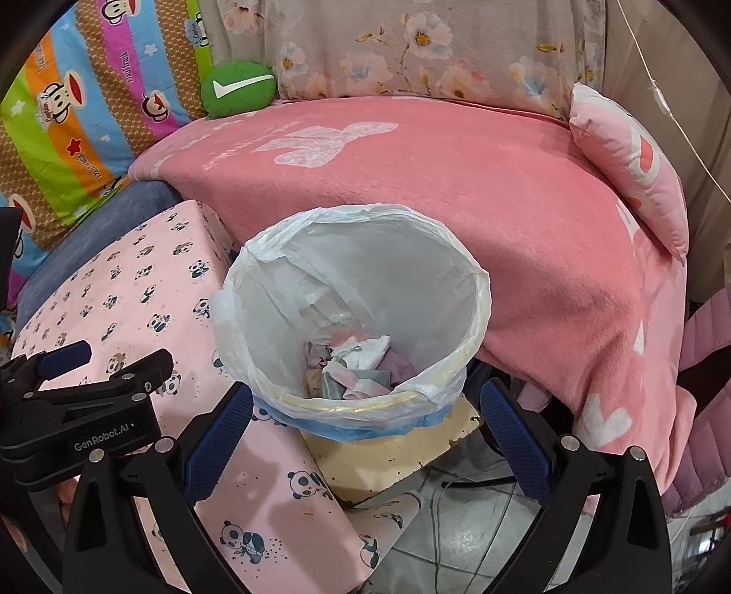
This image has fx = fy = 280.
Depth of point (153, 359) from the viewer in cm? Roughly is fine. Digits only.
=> 12
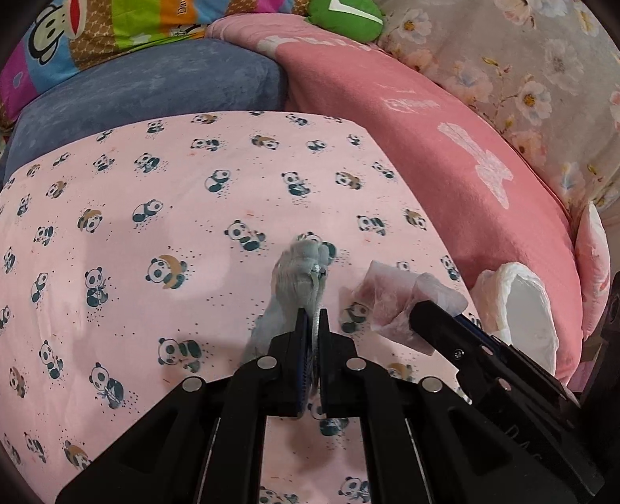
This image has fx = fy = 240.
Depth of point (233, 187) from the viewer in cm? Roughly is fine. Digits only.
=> 23
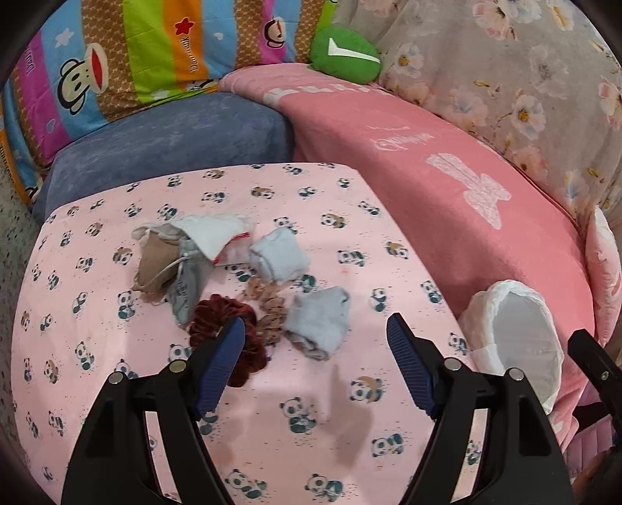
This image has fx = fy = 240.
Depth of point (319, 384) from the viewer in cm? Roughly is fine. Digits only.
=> 20
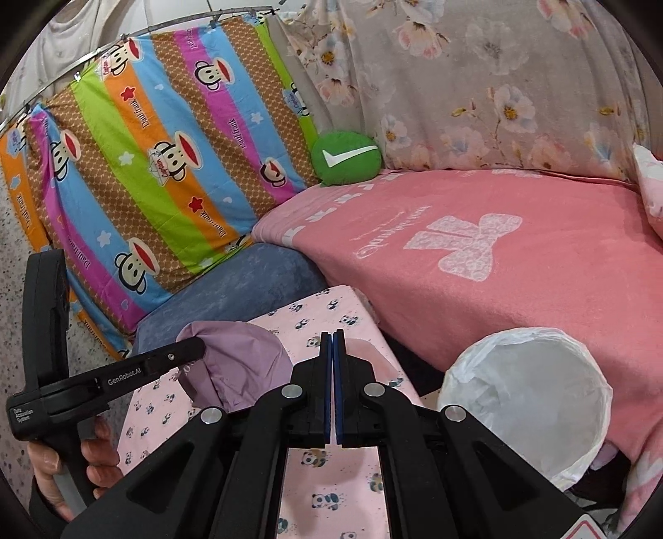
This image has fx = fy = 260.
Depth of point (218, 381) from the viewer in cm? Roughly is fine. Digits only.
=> 19
